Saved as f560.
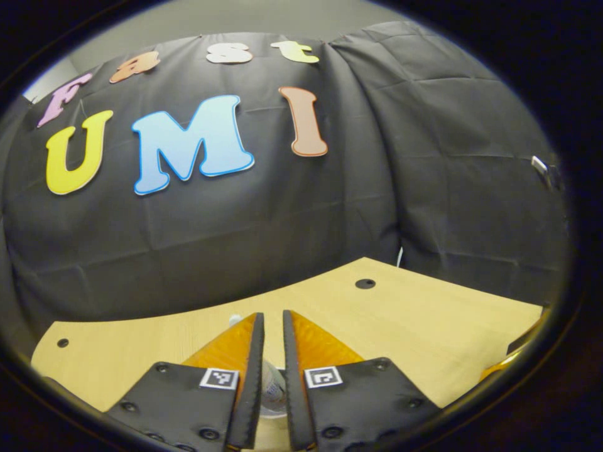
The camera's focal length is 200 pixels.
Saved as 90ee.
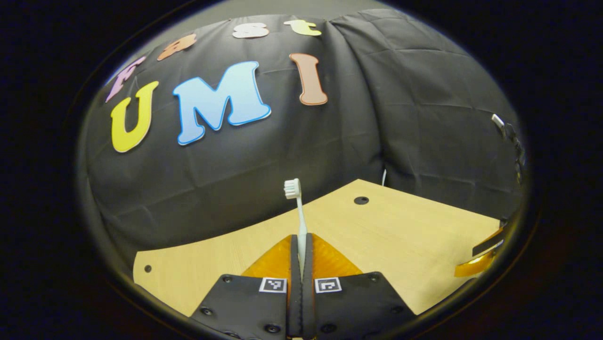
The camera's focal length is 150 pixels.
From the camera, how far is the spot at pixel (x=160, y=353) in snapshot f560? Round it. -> Roughly 0.27 metres from the viewpoint.
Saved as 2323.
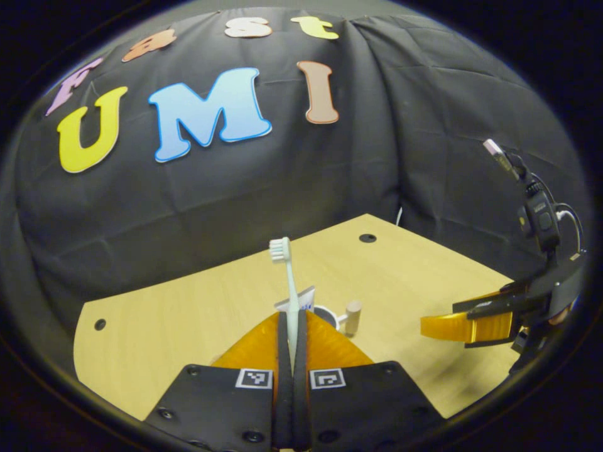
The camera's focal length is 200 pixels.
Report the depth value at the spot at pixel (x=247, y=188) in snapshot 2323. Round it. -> 0.66 metres.
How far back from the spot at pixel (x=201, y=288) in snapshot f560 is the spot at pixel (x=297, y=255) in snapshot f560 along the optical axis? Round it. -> 0.13 metres behind.
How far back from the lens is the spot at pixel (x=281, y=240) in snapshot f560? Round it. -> Looks like 0.65 metres.
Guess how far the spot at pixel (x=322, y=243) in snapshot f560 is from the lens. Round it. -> The spot at pixel (x=322, y=243) in snapshot f560 sits about 0.72 metres away.
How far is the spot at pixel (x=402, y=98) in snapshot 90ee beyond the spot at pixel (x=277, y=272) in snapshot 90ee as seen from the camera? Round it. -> About 0.43 metres further away.
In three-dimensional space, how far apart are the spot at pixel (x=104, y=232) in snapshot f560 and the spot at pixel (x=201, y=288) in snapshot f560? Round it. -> I'd say 0.40 metres.
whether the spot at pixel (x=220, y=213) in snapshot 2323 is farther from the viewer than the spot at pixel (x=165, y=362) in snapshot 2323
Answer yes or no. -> Yes
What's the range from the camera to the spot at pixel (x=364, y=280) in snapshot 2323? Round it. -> Maybe 0.44 metres.
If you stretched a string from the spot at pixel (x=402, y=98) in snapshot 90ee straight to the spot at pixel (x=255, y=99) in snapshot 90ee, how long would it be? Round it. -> Approximately 0.66 metres.
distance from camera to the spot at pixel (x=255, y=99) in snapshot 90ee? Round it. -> Looks like 0.52 metres.
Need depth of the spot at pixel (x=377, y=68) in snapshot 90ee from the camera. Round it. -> Around 0.51 metres.
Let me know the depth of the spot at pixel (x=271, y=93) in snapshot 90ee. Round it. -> The spot at pixel (x=271, y=93) in snapshot 90ee sits about 0.53 metres away.
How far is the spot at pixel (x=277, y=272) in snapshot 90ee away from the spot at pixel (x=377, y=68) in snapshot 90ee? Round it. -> Just about 0.90 metres.
